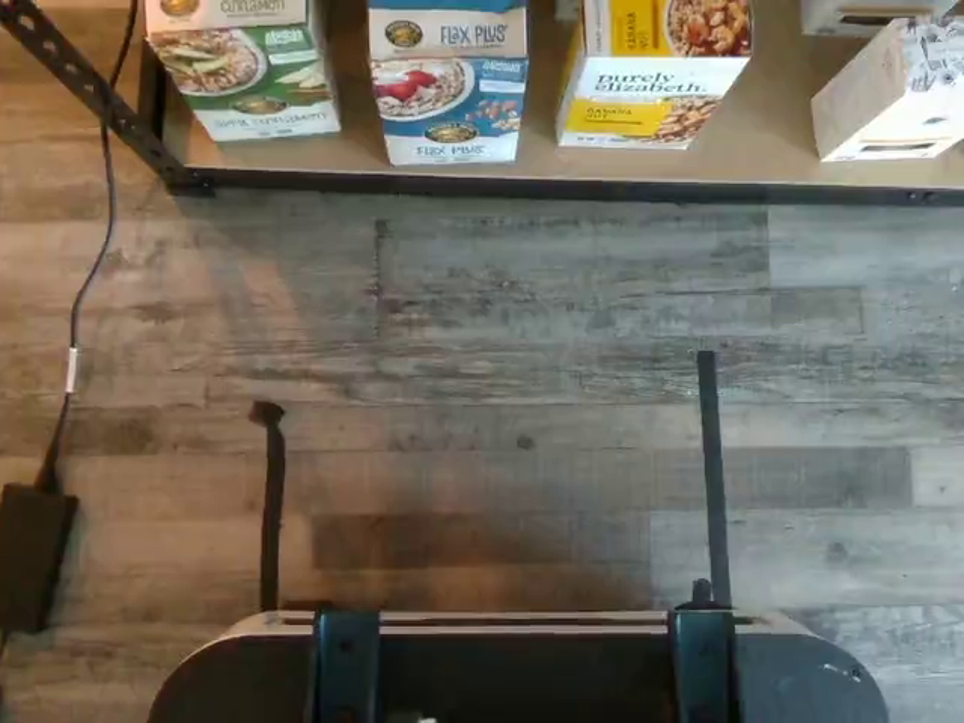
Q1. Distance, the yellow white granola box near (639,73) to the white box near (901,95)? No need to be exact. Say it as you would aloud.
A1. twenty-two centimetres

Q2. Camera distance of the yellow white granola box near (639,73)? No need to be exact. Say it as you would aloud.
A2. seventy-four centimetres

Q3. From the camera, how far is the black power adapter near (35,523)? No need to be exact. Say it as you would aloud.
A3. ninety-two centimetres

